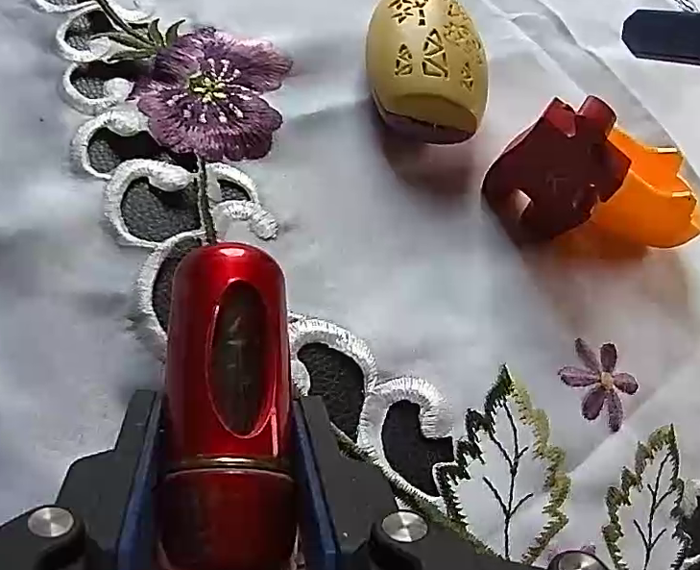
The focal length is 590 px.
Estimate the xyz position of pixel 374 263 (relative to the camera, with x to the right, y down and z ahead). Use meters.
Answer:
(0.007, -0.006, 0.159)

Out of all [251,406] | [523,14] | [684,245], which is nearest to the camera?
[251,406]

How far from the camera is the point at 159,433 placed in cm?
10.1

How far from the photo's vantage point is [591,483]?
5.76 inches

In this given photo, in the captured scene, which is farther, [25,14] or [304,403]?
[25,14]

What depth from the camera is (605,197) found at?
0.543 feet

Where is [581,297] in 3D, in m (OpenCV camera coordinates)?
(0.075, 0.005, 0.179)

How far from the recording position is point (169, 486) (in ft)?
0.308

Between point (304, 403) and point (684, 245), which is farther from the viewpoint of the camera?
point (684, 245)

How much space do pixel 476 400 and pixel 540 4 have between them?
226 millimetres

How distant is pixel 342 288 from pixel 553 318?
0.068m

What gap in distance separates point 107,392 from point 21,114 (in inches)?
3.39

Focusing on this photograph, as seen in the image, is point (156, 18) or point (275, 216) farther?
point (156, 18)

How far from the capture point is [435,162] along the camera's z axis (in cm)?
18.7

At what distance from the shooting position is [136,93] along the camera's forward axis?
0.523 feet

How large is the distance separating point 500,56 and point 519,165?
0.087 meters

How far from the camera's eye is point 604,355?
17.1 cm

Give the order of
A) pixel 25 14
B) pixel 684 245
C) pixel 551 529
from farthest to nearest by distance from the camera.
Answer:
pixel 684 245 > pixel 25 14 > pixel 551 529

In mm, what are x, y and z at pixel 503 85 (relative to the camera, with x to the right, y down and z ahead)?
(65, -78, 224)

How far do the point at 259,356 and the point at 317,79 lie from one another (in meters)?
0.113

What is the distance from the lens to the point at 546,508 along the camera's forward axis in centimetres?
13.8

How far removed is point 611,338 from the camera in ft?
0.574

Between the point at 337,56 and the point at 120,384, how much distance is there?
137mm
